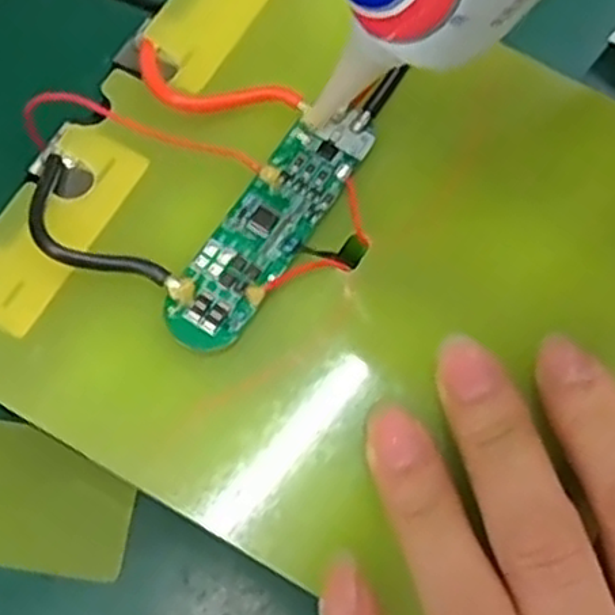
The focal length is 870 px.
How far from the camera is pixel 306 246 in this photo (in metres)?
0.19

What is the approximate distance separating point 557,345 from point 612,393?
15 mm

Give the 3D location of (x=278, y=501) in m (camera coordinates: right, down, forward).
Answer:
(-0.006, 0.039, 0.172)

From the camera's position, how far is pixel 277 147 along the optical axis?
19.7 centimetres

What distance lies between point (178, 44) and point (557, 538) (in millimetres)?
140

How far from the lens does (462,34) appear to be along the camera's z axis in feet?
0.47

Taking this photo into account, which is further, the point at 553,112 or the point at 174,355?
the point at 553,112

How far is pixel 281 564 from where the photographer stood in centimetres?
16.8

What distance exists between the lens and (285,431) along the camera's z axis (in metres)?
0.18

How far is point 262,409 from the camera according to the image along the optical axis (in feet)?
0.58

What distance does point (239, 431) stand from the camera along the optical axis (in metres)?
0.18

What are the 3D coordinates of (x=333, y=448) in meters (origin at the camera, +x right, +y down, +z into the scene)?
(0.005, 0.029, 0.175)

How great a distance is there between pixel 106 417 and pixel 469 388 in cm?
7.4

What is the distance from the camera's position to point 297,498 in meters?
0.17

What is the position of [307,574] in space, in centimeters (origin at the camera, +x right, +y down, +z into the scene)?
(0.0, 5.2, 16.8)

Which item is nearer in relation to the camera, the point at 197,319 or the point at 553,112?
the point at 197,319

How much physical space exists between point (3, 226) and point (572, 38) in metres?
0.21

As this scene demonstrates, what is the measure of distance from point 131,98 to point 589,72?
0.18 meters

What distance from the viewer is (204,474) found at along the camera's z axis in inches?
6.84

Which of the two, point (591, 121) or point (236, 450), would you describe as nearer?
point (236, 450)
